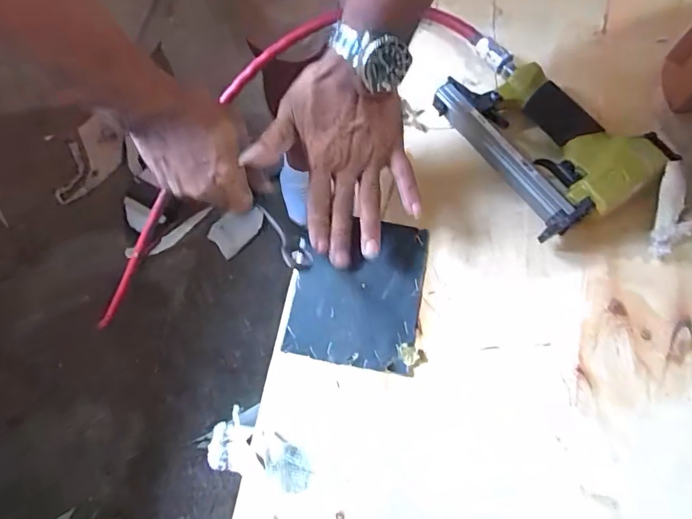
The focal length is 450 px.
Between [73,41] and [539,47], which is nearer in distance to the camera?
[73,41]

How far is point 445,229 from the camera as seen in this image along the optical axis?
43.1cm

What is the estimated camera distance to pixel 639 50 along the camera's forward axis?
51.4 centimetres

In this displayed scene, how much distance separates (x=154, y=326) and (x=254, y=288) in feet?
0.712

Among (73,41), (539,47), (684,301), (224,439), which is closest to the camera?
(73,41)

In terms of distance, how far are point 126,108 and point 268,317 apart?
2.002 ft

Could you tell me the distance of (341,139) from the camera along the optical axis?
1.220ft

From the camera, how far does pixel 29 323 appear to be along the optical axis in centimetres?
98.0

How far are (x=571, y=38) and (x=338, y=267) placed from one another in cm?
38.8

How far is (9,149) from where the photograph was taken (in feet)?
3.384

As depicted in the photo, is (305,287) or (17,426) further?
(17,426)

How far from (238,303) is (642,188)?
732 millimetres

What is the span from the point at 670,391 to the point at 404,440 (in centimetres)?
23.0

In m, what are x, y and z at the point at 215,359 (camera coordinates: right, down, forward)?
(-0.263, 0.201, 0.897)

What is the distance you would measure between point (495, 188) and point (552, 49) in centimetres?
19.9

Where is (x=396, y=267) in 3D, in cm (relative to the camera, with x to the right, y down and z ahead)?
(4.7, 0.8, 41.3)

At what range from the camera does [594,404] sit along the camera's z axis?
371 mm

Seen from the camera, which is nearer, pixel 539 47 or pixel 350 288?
pixel 350 288

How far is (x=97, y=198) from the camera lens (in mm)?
997

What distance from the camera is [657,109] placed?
48.2cm

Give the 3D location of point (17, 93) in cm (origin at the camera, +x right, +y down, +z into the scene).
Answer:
(-77.3, -39.0, 104.8)

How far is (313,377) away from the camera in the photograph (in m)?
0.381

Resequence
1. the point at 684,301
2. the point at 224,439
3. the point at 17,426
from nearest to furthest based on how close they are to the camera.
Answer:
the point at 224,439 < the point at 684,301 < the point at 17,426
